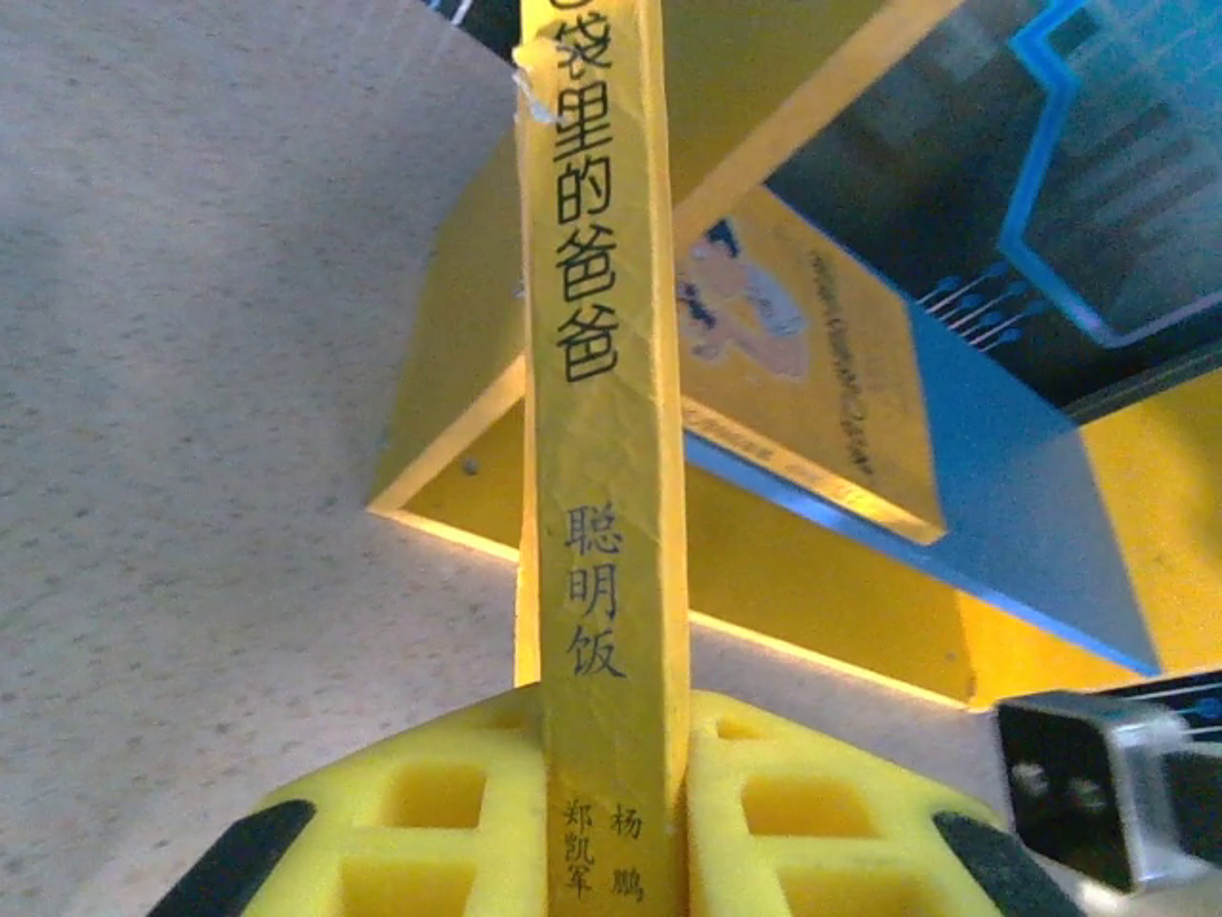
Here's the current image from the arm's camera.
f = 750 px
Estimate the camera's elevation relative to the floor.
32.0 cm

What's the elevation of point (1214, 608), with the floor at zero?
18.2 cm

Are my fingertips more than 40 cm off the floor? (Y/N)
N

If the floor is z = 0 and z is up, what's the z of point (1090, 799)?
22.9 cm

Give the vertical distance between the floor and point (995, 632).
3.7 cm

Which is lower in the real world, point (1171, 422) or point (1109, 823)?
point (1171, 422)

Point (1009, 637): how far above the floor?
4.7 cm

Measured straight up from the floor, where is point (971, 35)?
22.9 cm

